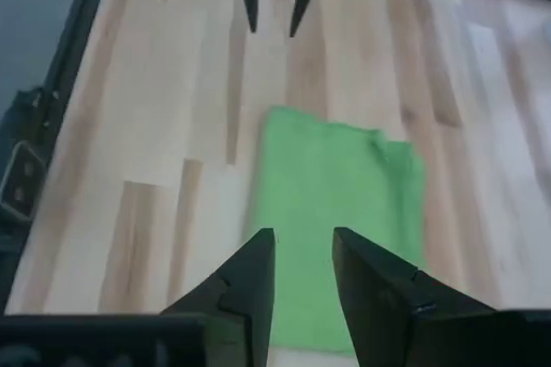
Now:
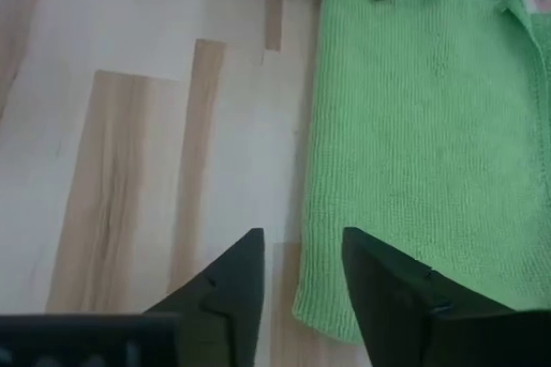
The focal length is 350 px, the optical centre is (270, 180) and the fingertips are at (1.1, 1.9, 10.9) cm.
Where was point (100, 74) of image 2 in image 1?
[127, 182]
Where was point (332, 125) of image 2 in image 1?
[267, 215]
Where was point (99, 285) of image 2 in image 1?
[125, 308]
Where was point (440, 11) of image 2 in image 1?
[335, 141]
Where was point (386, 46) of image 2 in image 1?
[301, 164]
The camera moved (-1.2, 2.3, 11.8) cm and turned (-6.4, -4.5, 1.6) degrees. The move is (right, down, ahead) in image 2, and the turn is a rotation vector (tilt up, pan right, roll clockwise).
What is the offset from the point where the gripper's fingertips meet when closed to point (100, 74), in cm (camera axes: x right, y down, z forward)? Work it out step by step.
Same point in image 1: (127, 182)
Lens distortion: small
Corrected for the turn = (127, 182) rotated by (6.4, 4.5, -1.6) degrees = (157, 147)
Shift in y = 147 - 74 = 73 px
Pixels from centre = 147 - 180 = -33 px
Depth = (focal length × move down - pixels from centre × move ahead) / shift = (350 × 2.3 - (-33) × 11.8) / 73 = (805 - (-389.4)) / 73 = 1194.4 / 73 = 16.4 cm
Right of the camera = (x - centre x) × depth / focal length = (100 - 270) × 16.4 / 350 = -8.0 cm
Down from the camera = (y - centre y) × depth / focal length = (74 - 180) × 16.4 / 350 = -5.0 cm
From the fingertips = (right, down, depth) - fingertips = (-8.0, -5.0, 16.4) - (1.1, 1.9, 10.9) = (-9.1, -6.9, 5.5) cm
Would closing now pinch that exact spot? no
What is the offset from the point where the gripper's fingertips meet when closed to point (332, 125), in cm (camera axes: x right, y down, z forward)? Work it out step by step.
Same point in image 1: (267, 215)
Lens distortion: small
Corrected for the turn = (267, 215) rotated by (6.4, 4.5, -1.6) degrees = (295, 175)
Shift in y = 175 - 125 = 50 px
Pixels from centre = 175 - 180 = -5 px
Depth = (focal length × move down - pixels from centre × move ahead) / shift = (350 × 2.3 - (-5) × 11.8) / 50 = (805 - (-59)) / 50 = 864 / 50 = 17.3 cm
Right of the camera = (x - centre x) × depth / focal length = (332 - 270) × 17.3 / 350 = 3.1 cm
Down from the camera = (y - centre y) × depth / focal length = (125 - 180) × 17.3 / 350 = -2.7 cm
From the fingertips = (right, down, depth) - fingertips = (3.1, -2.7, 17.3) - (1.1, 1.9, 10.9) = (2.0, -4.6, 6.4) cm
Would closing now pinch that exact spot? no
